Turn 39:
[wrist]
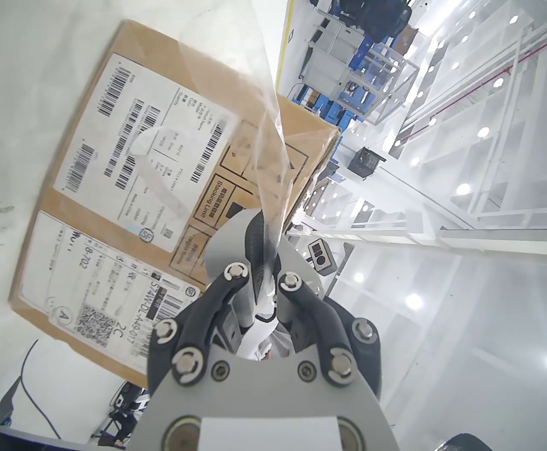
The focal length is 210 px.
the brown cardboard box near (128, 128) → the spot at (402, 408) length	6.30m
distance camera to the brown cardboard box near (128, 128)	0.13m
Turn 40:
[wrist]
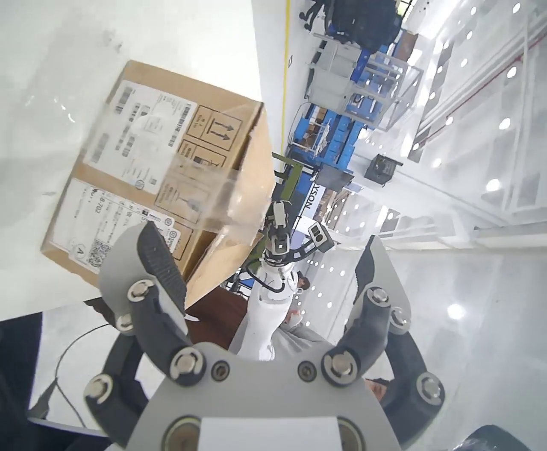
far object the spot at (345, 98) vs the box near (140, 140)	the spot at (345, 98)
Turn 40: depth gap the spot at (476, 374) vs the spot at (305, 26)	1.03m
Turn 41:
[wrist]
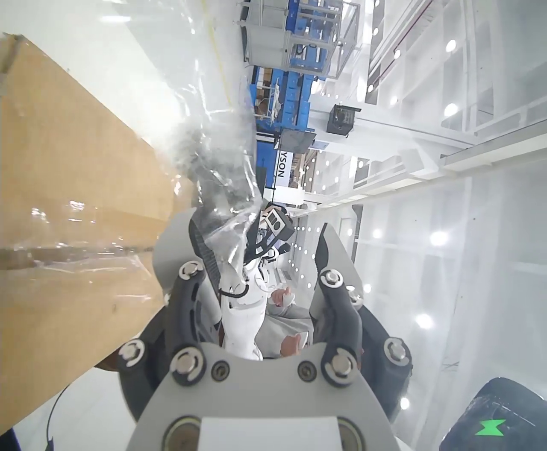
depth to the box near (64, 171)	0.13m
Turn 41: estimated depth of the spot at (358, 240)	5.96m
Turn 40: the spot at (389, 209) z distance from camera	5.60m
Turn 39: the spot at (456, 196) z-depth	4.22m
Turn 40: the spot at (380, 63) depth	3.55m
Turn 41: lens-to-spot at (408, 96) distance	4.63m
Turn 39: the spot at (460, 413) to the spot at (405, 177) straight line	4.74m
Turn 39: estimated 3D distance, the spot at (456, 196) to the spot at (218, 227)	5.86m
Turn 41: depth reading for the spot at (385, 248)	5.45m
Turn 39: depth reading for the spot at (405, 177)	4.90m
